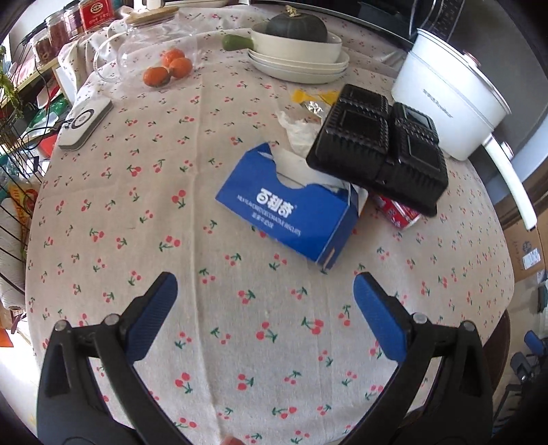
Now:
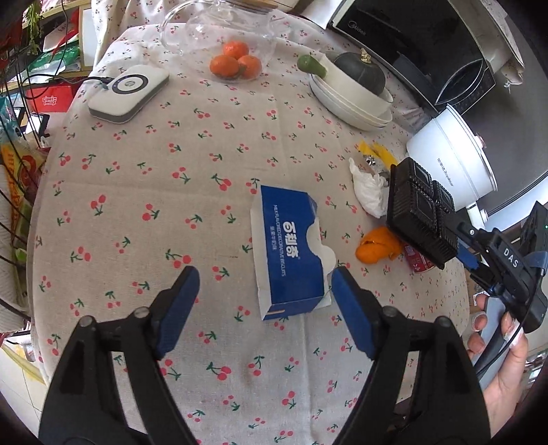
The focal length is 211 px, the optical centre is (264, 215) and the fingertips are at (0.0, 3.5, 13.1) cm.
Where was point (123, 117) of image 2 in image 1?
[76, 145]
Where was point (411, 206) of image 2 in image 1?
[329, 126]
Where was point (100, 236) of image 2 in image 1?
[68, 231]
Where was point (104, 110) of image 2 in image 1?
[65, 144]
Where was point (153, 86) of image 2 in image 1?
[97, 114]
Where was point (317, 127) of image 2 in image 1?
[249, 95]
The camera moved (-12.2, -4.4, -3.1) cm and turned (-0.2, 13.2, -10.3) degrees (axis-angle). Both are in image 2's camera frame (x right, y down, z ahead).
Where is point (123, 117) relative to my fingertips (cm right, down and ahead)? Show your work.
Same point in image 1: (76, 145)
Lens distortion: too large to triangulate
Estimated depth ≈ 15.1 cm
Right of the camera ≈ -13.4 cm
Down from the camera ≈ -9.2 cm
Offset = (right, down, depth) − fingertips = (-13.4, -9.2, 15.1) − (0.0, 3.5, 13.1) = (-13.4, -12.7, 2.0) cm
Would closing now pinch that exact spot? no
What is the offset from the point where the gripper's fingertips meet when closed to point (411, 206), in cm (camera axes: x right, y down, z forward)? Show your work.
Same point in image 1: (329, 126)
Lens distortion: too large to triangulate
Estimated depth ≈ 16.7 cm
Right of the camera ≈ 14.1 cm
Down from the camera ≈ -0.8 cm
Offset = (right, down, depth) − fingertips = (14.1, -0.8, 16.7) − (0.0, 3.5, 13.1) = (14.1, -4.3, 3.6) cm
Would closing now pinch that exact spot? no
